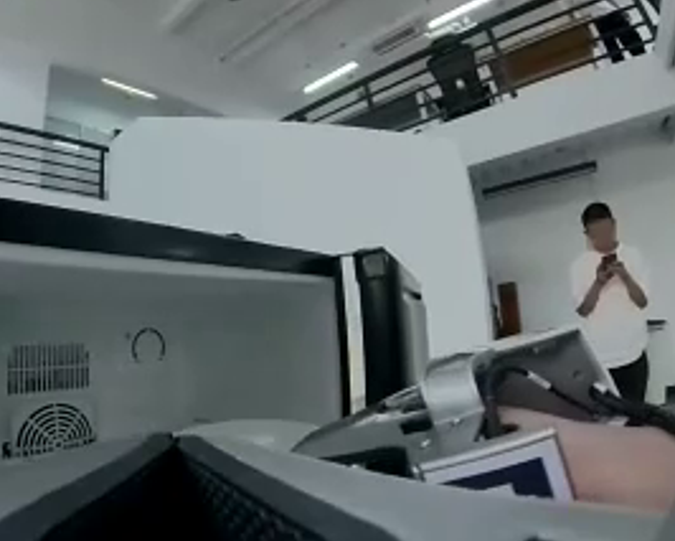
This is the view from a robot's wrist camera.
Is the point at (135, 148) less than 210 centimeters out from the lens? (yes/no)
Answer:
no
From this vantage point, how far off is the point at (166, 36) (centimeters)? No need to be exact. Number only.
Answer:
493
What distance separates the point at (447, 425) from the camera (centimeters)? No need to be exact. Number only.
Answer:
20
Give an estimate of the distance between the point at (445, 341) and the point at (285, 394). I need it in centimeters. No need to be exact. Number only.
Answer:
196
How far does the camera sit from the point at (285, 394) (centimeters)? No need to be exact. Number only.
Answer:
38
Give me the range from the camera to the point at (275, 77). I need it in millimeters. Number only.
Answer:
6521
